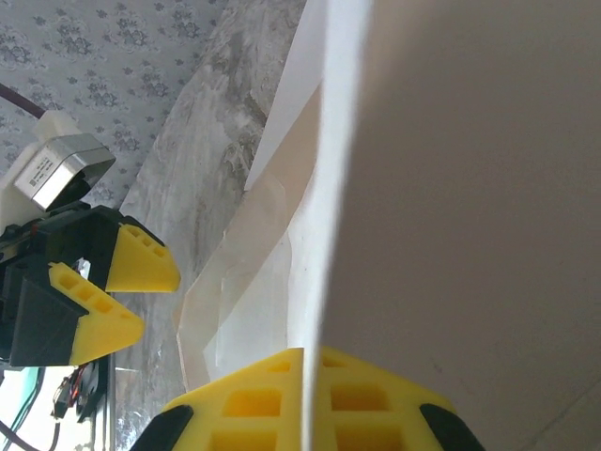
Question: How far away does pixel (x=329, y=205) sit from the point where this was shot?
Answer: 220 mm

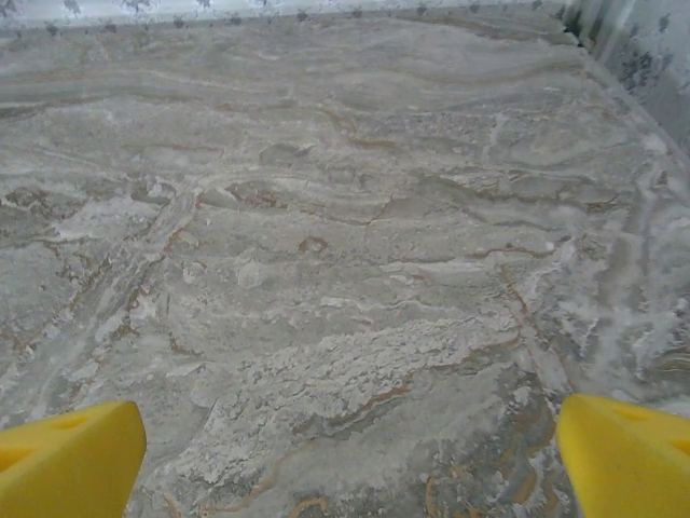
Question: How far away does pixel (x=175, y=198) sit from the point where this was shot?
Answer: 244 mm

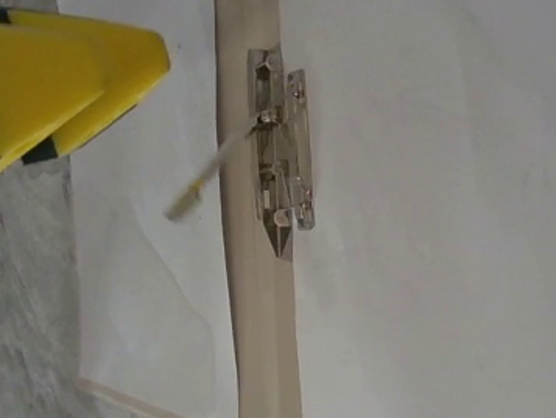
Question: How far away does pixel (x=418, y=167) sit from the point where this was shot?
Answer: 225 mm

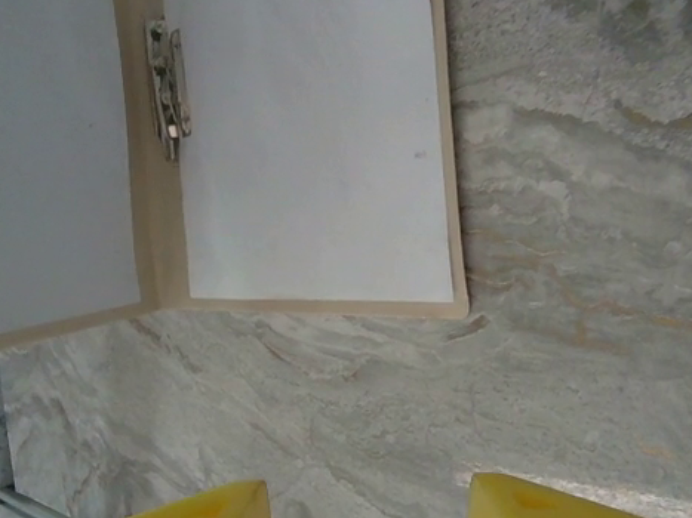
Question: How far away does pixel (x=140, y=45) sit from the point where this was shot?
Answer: 401 mm

